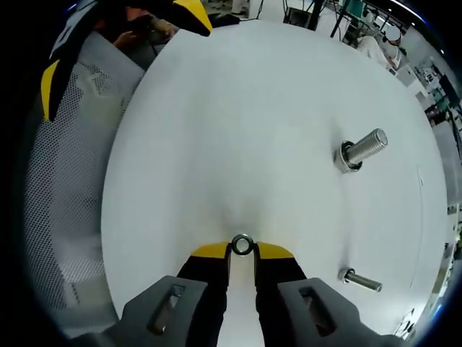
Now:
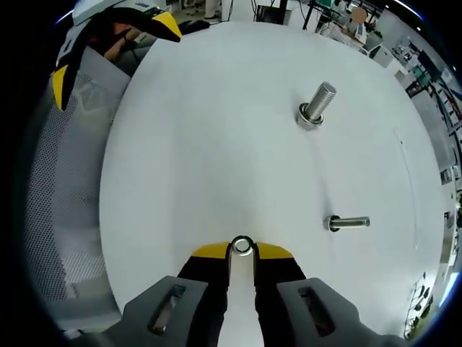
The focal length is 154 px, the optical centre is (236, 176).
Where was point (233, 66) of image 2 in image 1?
[268, 76]
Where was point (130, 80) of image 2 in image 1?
[144, 73]
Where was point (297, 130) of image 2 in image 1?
[332, 170]
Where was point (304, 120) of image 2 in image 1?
[342, 161]
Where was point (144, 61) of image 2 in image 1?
[163, 53]
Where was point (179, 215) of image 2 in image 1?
hidden
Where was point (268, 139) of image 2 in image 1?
[302, 180]
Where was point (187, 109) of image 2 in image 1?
[209, 125]
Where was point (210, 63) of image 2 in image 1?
[241, 67]
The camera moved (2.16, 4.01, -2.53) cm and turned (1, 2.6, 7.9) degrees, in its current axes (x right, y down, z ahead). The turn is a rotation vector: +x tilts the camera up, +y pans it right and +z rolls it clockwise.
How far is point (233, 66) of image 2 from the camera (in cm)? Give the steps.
In image 1: (268, 76)
Lens distortion: too large to triangulate
Depth by eye ≈ 20.8 cm
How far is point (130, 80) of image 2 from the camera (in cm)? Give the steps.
In image 1: (144, 73)
Lens distortion: too large to triangulate
Depth by eye ≈ 21.1 cm
